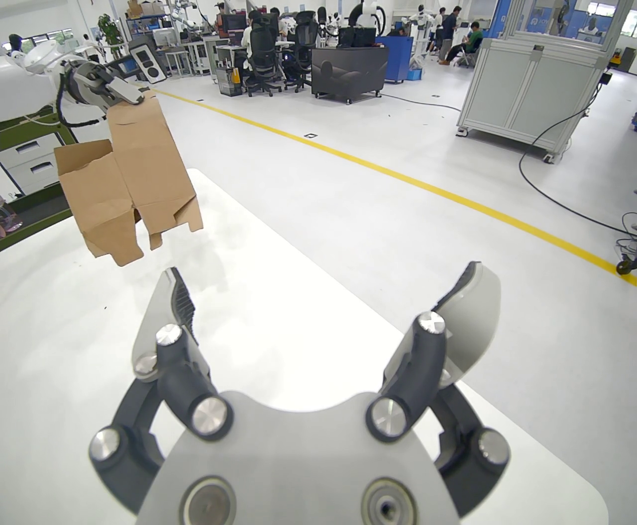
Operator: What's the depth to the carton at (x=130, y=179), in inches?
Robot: 12.0
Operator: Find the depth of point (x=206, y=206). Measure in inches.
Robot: 21.8
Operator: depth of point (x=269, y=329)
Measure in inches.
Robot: 13.5
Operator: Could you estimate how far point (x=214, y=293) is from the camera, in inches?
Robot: 15.4
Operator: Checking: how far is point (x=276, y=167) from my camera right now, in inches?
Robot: 72.9
